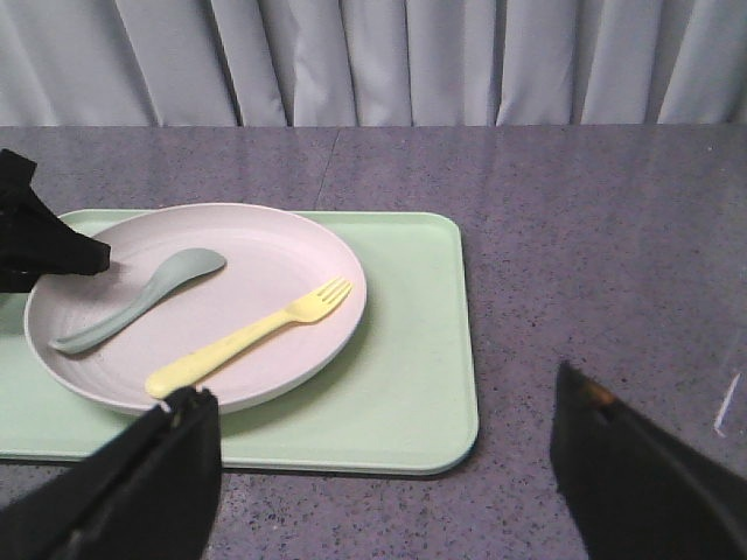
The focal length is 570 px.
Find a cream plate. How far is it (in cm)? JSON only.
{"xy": [278, 253], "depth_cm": 48.9}
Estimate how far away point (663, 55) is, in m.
0.656
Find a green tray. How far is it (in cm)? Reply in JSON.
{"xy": [392, 405], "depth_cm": 35.9}
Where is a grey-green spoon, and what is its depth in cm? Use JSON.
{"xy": [184, 265], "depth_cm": 45.9}
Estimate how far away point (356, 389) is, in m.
0.372
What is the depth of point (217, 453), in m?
0.116
